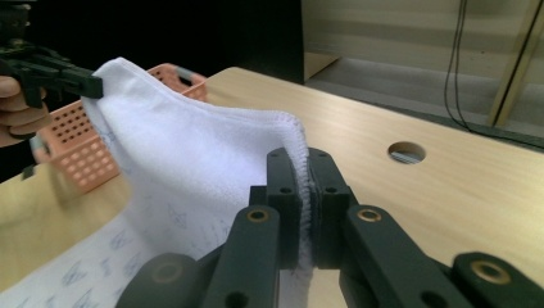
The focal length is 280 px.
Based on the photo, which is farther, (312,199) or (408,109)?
(408,109)

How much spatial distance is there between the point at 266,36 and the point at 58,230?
1096mm

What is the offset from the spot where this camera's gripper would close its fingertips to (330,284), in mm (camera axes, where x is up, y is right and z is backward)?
(-118, 49, -157)

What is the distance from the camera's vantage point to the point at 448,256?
0.883ft

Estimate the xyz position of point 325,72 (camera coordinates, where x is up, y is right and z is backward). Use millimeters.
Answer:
(599, 397, -2030)

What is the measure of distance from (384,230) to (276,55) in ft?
4.45

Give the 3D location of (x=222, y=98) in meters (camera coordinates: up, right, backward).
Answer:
(0.128, -0.109, -0.632)

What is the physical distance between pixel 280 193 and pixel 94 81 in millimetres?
285

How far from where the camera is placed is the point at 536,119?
1.26 meters

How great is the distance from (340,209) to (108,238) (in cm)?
39.1

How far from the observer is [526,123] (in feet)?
4.13

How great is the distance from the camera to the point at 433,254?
27.3 cm

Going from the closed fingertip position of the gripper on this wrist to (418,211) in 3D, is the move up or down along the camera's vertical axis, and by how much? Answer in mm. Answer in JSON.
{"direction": "down", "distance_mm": 56}

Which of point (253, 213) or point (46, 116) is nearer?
point (253, 213)

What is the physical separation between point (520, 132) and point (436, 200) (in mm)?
1314

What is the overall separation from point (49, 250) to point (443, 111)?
1.63 m

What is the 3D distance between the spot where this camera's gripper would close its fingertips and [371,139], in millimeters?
345

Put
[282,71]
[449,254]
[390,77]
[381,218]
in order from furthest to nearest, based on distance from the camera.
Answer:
[390,77]
[282,71]
[449,254]
[381,218]

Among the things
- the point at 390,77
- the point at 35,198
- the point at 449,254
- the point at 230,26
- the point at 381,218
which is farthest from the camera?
the point at 390,77

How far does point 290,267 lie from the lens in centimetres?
8.0

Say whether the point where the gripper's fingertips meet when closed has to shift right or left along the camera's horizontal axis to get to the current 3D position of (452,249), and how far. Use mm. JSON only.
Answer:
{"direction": "right", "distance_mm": 170}

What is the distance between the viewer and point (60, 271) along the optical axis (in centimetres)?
34.3

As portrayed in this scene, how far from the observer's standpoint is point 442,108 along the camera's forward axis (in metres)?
1.45

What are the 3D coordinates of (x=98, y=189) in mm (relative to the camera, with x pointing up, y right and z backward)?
(-58, -288, -461)

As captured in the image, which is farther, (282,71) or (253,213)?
(282,71)

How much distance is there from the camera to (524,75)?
1118 millimetres

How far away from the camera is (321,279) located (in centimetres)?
27.6
